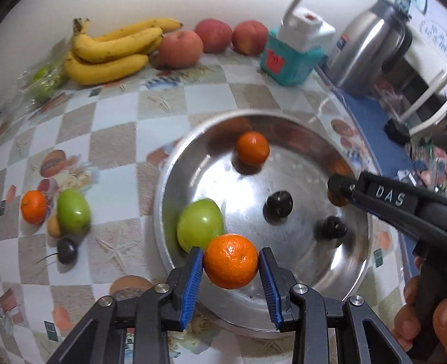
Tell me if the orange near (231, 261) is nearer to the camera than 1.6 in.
No.

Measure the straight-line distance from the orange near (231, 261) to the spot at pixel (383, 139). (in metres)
0.407 m.

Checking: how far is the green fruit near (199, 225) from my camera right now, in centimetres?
14.7 cm.

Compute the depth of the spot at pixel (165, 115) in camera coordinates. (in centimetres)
22.5 cm.

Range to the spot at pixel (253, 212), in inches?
7.6 in.

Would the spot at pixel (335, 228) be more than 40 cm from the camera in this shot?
No.

